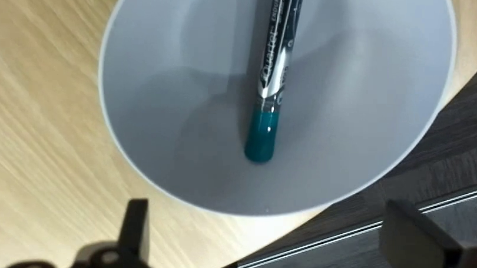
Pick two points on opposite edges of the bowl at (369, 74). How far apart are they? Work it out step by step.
Physical span ~ 16.9 cm
Opposite edges: (99, 84), (447, 84)
Apparent span = 447 - 99 = 348 px
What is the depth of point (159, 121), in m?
0.26
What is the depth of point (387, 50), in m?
0.24
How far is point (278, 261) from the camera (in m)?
1.68
